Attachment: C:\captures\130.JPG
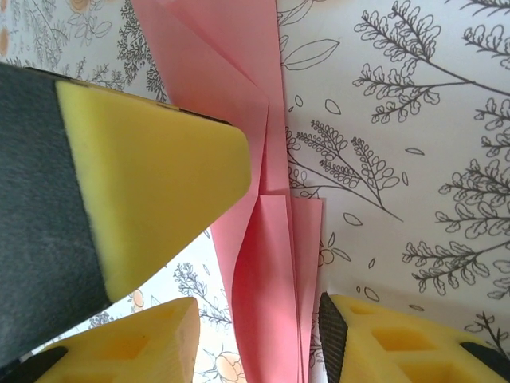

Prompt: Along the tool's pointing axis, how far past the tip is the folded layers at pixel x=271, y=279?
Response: 0.02 metres.

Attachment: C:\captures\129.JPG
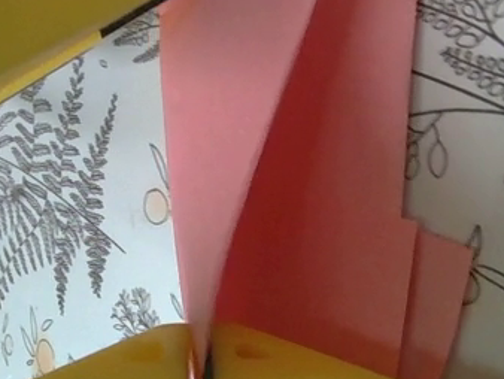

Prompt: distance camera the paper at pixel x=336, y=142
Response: 0.09 metres.

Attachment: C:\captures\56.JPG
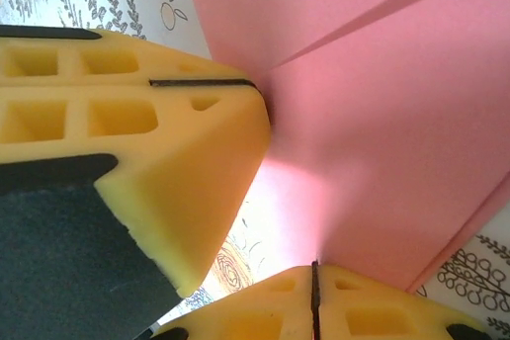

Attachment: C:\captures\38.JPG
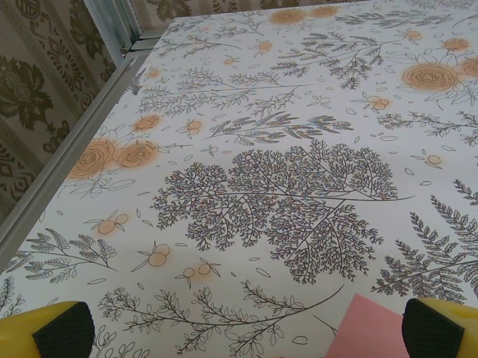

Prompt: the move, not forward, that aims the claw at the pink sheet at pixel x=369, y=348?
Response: 0.06 metres to the right, 0.05 metres down.

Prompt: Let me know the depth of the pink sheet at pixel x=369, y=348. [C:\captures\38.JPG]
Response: 0.14 metres.

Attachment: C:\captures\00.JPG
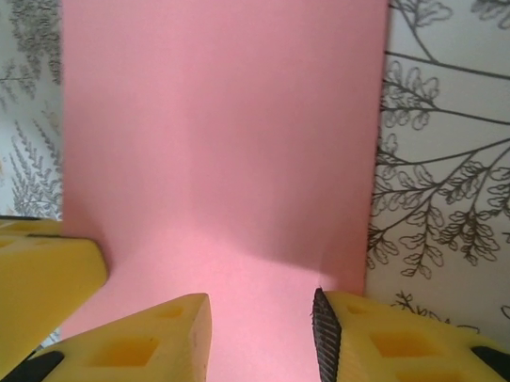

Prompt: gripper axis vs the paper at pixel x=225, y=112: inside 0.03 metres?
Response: No.

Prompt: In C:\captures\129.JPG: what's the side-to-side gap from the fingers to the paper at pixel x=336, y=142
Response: 0.02 metres to the right.

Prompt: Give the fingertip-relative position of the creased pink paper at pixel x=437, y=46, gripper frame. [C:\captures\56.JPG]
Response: 0.02 metres to the right, 0.06 metres up, 0.02 metres back.

